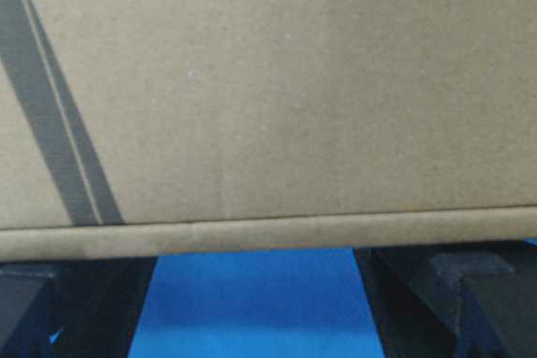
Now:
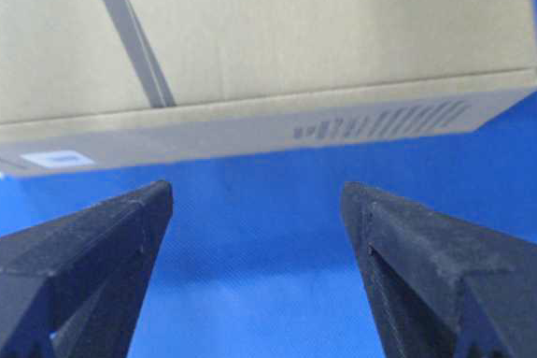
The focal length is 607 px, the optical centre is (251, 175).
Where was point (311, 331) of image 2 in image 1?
out of view
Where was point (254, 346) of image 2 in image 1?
out of view
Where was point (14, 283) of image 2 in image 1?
on the gripper
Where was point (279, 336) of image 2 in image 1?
out of view
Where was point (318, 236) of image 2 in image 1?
[336, 303]
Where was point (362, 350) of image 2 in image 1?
out of view
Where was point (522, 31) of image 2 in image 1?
out of view
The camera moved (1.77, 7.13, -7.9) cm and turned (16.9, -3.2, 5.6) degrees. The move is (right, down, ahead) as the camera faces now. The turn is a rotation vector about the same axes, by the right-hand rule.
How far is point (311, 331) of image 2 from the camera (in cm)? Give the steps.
In image 1: out of view, so can't triangulate
Estimated depth ≈ 25.7 cm
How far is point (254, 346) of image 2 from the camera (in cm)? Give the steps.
In image 1: out of view, so can't triangulate
Estimated depth ≈ 25.7 cm
